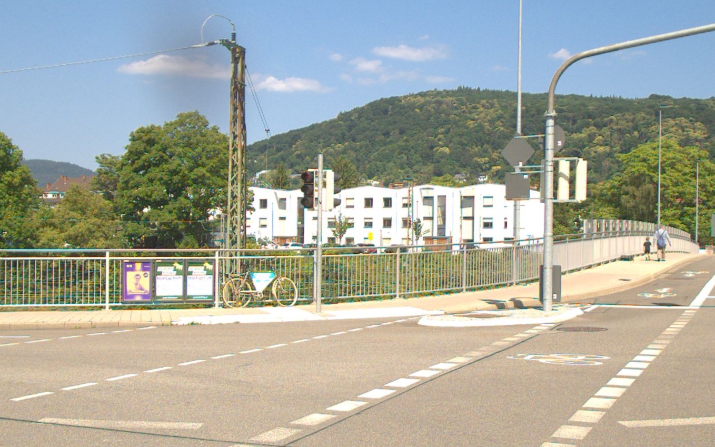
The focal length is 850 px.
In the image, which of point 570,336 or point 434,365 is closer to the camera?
point 434,365

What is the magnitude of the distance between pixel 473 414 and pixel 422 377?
2.14 m

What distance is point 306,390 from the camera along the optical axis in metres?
8.85

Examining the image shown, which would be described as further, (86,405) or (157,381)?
(157,381)

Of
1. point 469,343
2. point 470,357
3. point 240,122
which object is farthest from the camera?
point 240,122

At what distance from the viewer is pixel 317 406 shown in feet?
26.1

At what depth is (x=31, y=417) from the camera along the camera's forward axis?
7.52 meters

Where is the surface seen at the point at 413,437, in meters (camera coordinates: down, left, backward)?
(1.59, -0.44, -6.62)

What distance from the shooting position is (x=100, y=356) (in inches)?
459

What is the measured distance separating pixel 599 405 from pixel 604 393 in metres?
0.70

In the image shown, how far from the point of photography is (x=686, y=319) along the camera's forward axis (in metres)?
16.7

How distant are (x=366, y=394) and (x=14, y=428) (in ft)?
10.9

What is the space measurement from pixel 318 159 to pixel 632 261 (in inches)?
923

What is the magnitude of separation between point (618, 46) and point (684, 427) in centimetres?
1207

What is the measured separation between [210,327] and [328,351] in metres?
4.73

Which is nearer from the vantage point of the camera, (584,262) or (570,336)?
(570,336)

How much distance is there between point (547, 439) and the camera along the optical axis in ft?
21.8

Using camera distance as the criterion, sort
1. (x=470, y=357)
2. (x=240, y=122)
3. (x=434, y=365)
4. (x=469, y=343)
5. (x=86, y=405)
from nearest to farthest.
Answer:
1. (x=86, y=405)
2. (x=434, y=365)
3. (x=470, y=357)
4. (x=469, y=343)
5. (x=240, y=122)

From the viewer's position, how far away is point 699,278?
95.3 feet

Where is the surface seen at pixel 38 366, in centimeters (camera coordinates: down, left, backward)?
(170, 400, -1056)

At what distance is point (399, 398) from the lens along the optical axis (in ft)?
27.3

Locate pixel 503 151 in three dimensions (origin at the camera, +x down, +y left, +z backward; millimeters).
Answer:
(-1520, -3234, -18882)

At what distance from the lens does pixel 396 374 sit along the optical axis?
9814mm
